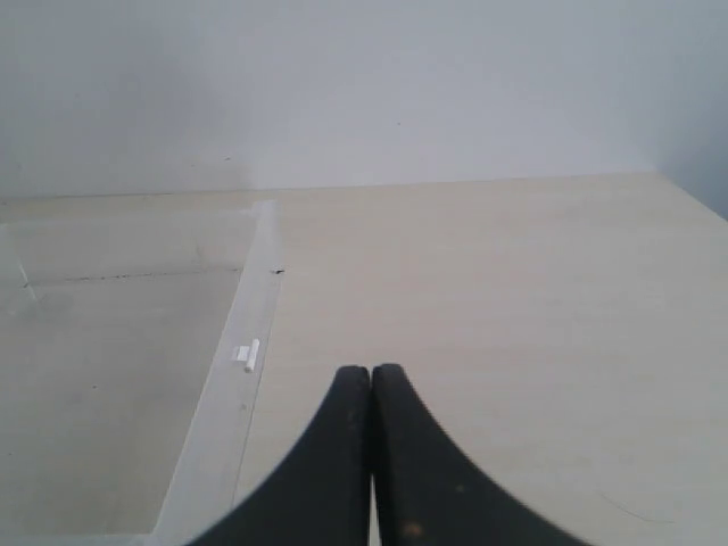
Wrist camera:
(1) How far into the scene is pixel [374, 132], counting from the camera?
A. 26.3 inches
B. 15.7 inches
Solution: A. 26.3 inches
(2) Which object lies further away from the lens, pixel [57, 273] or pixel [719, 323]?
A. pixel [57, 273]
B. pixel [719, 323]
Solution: A. pixel [57, 273]
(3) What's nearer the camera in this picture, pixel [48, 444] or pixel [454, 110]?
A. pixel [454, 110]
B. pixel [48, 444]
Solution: B. pixel [48, 444]
